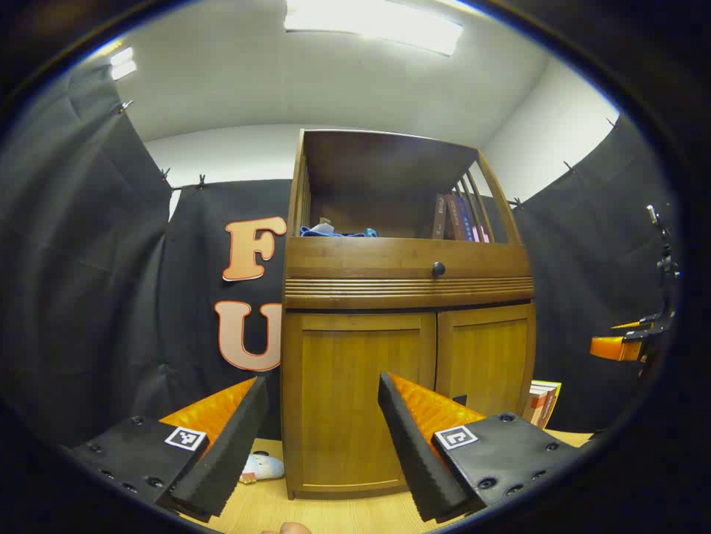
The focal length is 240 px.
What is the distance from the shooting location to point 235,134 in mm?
1565

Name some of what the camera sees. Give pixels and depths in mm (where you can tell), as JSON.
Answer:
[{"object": "pale wooden worktop", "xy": [323, 512]}, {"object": "small dark knob", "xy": [438, 268], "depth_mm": 417}]

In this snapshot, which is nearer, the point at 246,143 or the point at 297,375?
the point at 297,375

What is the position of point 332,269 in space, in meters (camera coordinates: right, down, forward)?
(-0.040, 0.005, 0.416)

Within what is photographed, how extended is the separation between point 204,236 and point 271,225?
325 mm

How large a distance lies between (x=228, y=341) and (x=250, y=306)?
190 mm

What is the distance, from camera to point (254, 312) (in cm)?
83.9

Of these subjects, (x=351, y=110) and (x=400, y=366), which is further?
(x=351, y=110)

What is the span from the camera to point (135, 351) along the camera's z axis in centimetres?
59.8

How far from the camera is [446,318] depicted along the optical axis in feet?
1.35

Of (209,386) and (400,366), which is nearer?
(400,366)

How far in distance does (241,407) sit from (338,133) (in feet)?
2.54

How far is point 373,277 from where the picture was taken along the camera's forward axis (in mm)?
418

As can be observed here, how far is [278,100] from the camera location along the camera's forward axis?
151.6cm

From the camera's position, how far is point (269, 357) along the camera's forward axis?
0.81 metres

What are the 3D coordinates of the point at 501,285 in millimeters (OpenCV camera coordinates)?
(306, 42, 427)

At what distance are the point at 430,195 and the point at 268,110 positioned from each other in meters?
1.79

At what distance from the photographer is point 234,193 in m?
1.01
